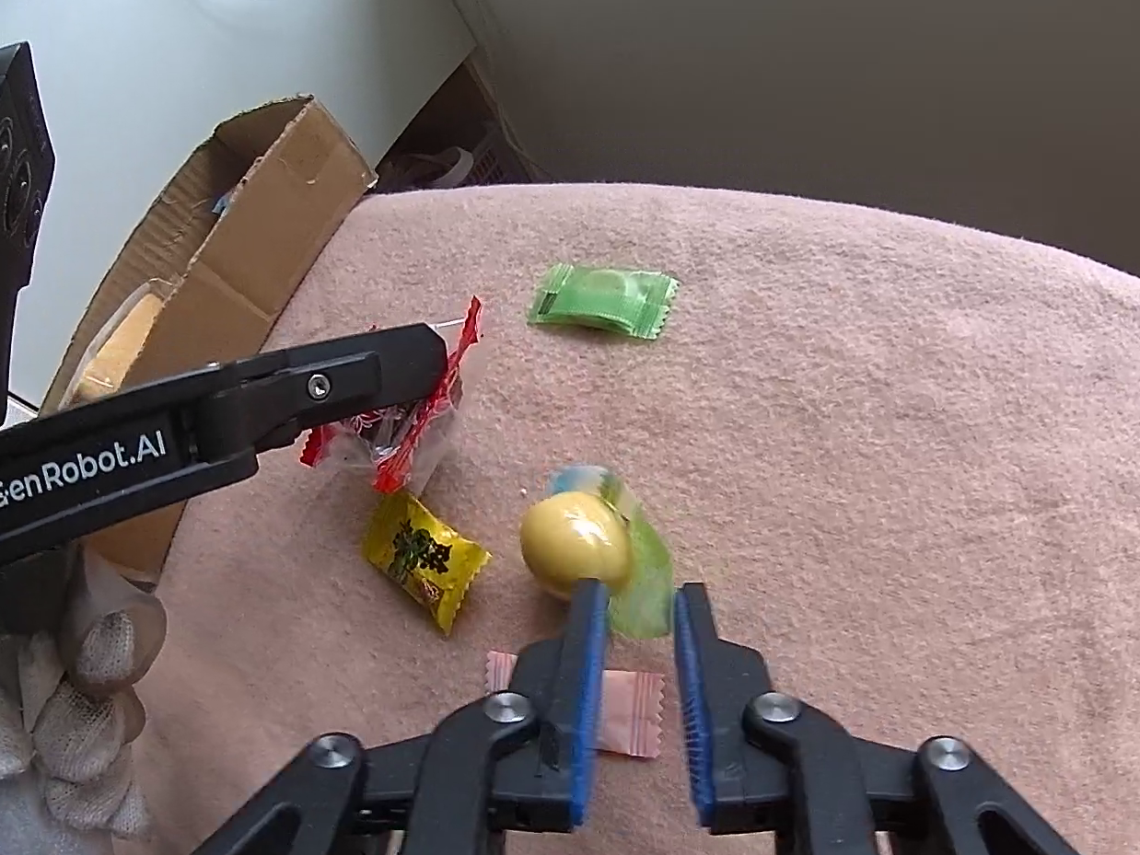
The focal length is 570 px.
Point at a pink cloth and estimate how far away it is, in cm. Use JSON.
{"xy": [1031, 502], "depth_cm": 12.3}
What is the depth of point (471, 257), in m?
0.209
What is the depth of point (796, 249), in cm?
16.9
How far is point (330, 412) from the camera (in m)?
0.112
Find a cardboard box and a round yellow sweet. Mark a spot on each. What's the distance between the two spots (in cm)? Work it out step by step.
Cardboard box: pixel (227, 270), depth ≈ 20.1 cm
Round yellow sweet: pixel (571, 535), depth ≈ 12.8 cm
Offset in the image plane ≈ 19.9 cm
Depth offset = 20.1 − 12.8 = 7.3 cm
Total distance = √(offset in the image plane² + depth offset²) = √(19.9² + 7.3²) = 21.2 cm
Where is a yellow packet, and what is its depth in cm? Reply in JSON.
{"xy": [407, 543], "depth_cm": 16.0}
